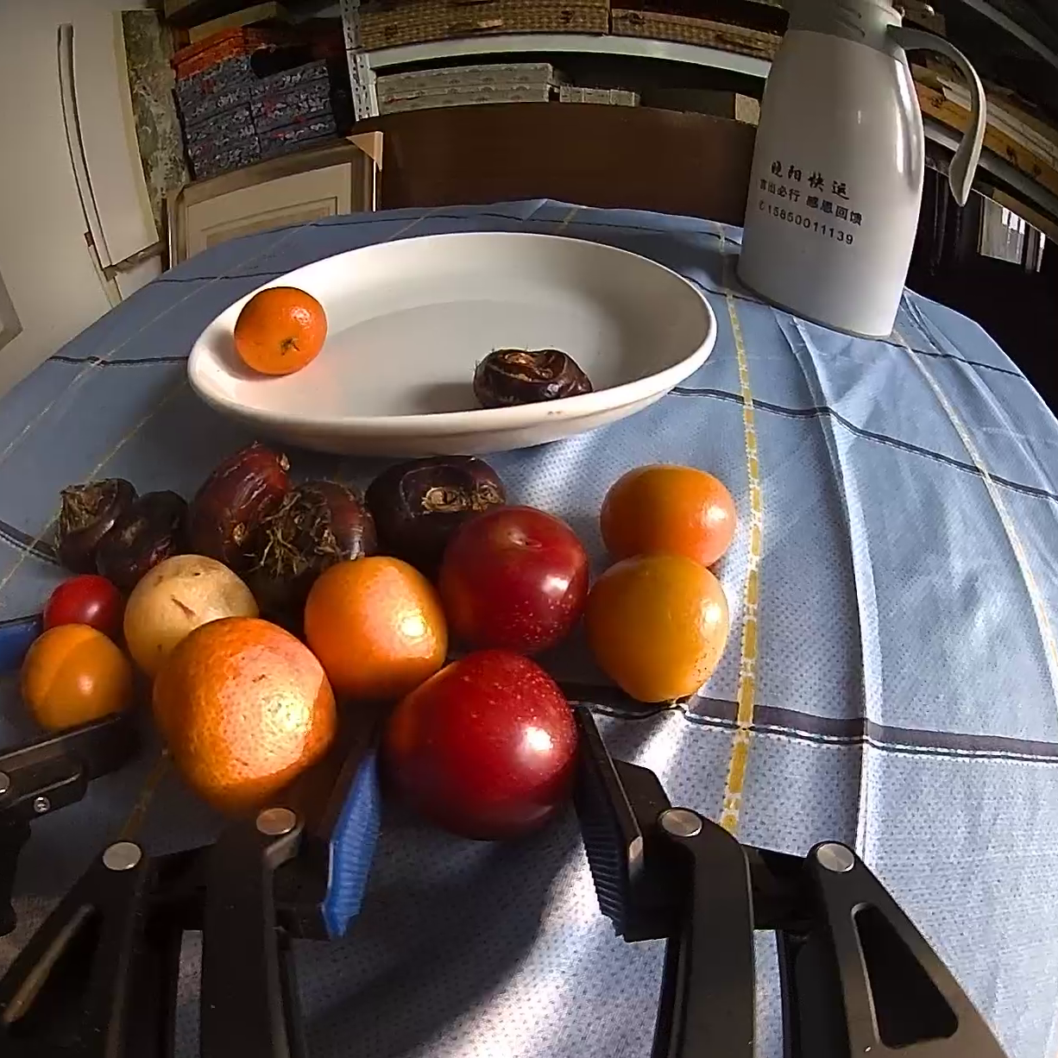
Operator: To shift a zoomed-in viewing window from the large orange at pixel (245, 714) over to the red plum, would the window move left or right?
A: left B: right
Robot: B
Operator: After rotating the photo 90 degrees clockwise, is the red plum lower or higher than the orange tomato at pixel (77, 676)?
A: higher B: lower
Robot: B
Operator: Which sits closer to the frame's left border: the orange tomato at pixel (77, 676) or the large orange at pixel (245, 714)?
A: the orange tomato B: the large orange
Robot: A
